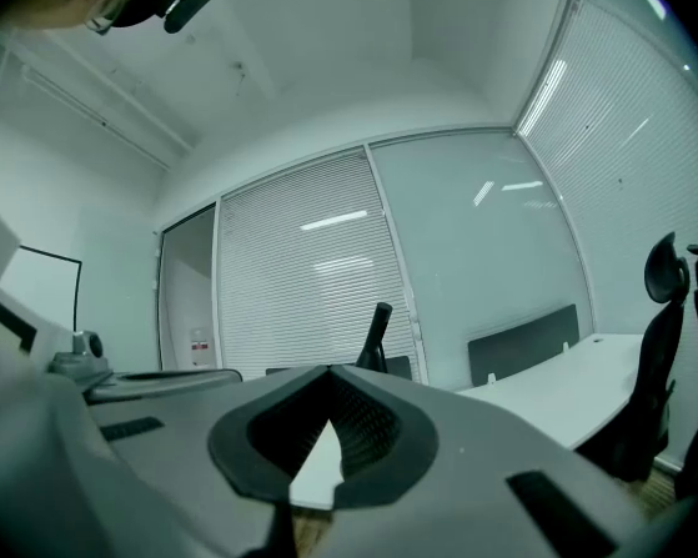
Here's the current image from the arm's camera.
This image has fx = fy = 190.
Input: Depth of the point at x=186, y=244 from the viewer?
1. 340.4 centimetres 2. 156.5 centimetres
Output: 2.
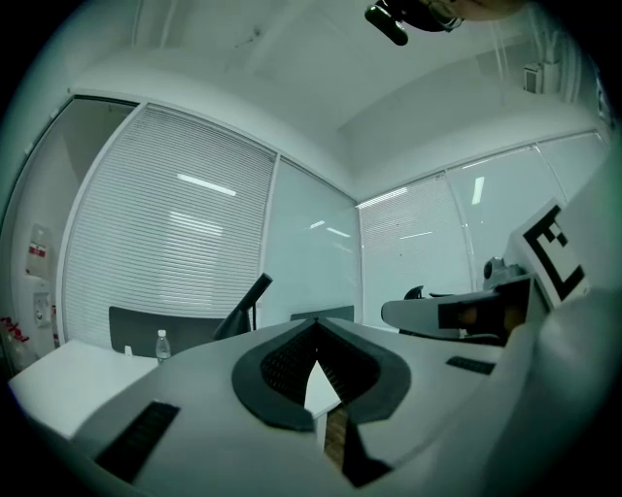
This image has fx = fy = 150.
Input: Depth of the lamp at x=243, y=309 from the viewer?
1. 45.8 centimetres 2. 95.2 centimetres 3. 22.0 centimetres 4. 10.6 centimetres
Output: 1.
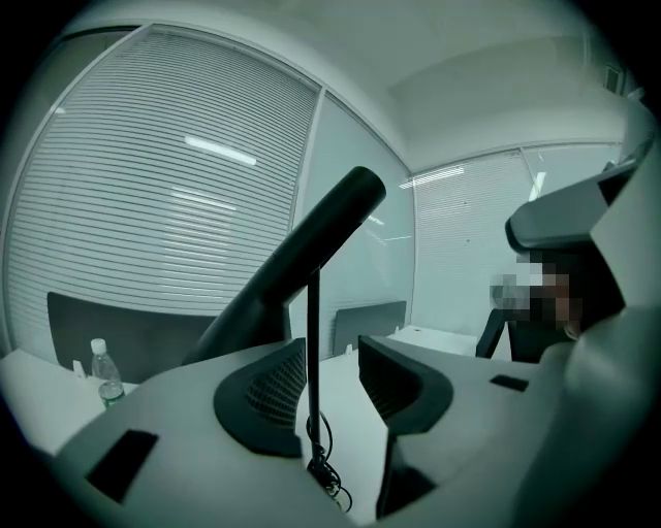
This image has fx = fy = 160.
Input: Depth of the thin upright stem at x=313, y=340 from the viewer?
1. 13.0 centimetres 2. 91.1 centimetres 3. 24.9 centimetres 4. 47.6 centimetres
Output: 1.
